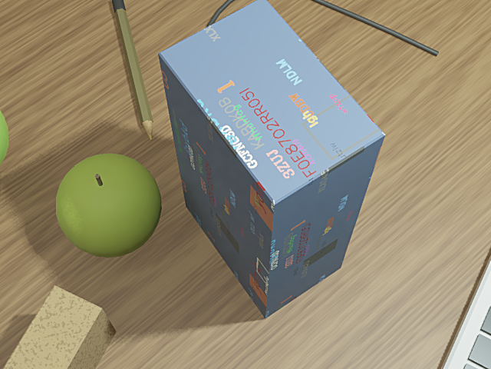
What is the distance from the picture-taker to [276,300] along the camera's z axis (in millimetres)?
413

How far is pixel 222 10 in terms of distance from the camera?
53.2 centimetres

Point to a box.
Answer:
[268, 151]

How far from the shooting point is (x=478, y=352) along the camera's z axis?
408 millimetres

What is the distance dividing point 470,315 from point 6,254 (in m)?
0.280

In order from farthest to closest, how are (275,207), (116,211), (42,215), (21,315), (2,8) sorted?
(2,8) → (42,215) → (21,315) → (116,211) → (275,207)

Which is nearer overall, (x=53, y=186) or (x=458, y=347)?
(x=458, y=347)

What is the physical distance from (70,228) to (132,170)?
48 mm

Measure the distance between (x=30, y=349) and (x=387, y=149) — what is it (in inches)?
10.03

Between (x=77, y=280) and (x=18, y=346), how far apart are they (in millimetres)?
73

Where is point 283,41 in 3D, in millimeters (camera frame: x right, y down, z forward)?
(17, -63, 322)

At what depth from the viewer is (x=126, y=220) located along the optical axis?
1.344 feet

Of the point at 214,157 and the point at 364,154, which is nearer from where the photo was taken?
the point at 364,154

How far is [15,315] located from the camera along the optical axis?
435 millimetres

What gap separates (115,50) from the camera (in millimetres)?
520

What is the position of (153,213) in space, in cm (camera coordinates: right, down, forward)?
(-5.3, 1.7, 42.3)

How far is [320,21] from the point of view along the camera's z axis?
53.1 centimetres

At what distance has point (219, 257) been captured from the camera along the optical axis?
451 millimetres
